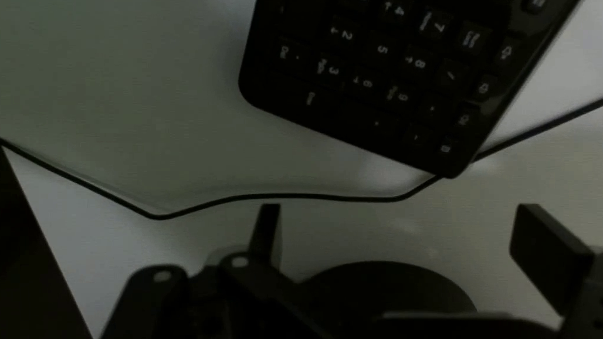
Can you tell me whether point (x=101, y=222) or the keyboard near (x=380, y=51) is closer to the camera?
keyboard near (x=380, y=51)
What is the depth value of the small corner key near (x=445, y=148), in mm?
235
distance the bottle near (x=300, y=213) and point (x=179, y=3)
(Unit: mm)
Not in the image.
